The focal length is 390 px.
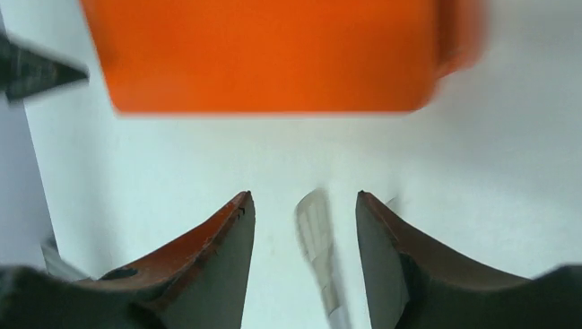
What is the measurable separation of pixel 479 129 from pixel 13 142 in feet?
2.73

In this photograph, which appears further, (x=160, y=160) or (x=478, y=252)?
(x=160, y=160)

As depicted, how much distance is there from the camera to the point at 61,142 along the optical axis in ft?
2.05

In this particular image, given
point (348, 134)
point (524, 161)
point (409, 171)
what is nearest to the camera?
point (524, 161)

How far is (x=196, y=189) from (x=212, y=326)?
360 millimetres

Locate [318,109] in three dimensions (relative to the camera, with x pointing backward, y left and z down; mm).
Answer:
(-222, -16, -32)

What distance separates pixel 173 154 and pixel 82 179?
255 mm

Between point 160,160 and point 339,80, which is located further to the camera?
point 160,160

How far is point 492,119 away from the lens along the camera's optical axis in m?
0.23

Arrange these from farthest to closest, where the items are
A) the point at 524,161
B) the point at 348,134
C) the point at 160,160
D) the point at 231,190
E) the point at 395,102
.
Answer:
the point at 160,160 > the point at 231,190 > the point at 348,134 > the point at 524,161 > the point at 395,102

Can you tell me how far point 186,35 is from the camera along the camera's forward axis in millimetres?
275

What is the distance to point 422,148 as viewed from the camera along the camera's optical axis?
0.27 metres

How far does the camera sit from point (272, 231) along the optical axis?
14.97 inches

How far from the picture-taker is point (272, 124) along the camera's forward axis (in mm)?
342

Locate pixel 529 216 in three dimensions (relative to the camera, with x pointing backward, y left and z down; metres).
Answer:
(-0.234, -0.149, 0.032)

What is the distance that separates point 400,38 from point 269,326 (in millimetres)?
347

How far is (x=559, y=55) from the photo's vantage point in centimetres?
20.2

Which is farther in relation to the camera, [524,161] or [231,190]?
[231,190]

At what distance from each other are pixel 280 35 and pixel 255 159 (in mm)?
163

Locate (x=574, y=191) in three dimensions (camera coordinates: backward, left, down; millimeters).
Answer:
(-215, -164, 16)

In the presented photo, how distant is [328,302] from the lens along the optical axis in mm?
358

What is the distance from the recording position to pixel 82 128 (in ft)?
1.86
